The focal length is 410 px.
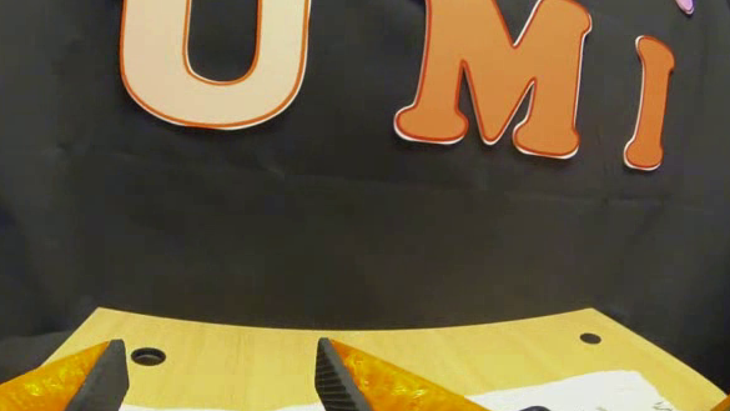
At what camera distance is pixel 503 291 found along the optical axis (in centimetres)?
82.2

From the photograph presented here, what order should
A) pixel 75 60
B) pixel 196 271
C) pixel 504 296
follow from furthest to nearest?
1. pixel 504 296
2. pixel 196 271
3. pixel 75 60

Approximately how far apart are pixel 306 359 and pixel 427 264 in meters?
0.29

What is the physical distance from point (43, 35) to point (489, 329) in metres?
1.09

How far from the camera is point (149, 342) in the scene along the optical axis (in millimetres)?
564

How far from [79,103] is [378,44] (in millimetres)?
495

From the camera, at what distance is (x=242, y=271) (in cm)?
66.9

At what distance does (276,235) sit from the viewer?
658mm

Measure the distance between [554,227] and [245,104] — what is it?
66.8 centimetres

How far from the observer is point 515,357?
72.4 centimetres

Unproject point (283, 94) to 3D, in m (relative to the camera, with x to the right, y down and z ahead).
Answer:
(-0.114, -0.187, 0.562)

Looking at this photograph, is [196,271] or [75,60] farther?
[196,271]

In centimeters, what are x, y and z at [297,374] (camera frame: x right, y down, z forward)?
(-8.7, 30.6, 58.6)

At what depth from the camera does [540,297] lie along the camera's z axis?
86.3cm

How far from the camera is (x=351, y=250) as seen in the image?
2.294ft

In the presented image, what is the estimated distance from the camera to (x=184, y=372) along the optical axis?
51.2cm

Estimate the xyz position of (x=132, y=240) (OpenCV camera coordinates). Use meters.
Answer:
(-0.393, 0.076, 0.602)

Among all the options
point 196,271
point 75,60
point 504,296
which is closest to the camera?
point 75,60

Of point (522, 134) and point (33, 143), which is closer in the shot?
point (33, 143)

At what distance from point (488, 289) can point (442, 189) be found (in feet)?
0.95

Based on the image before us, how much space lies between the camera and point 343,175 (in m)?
0.64

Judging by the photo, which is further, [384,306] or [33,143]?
[384,306]

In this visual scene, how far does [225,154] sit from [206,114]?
7.8 cm
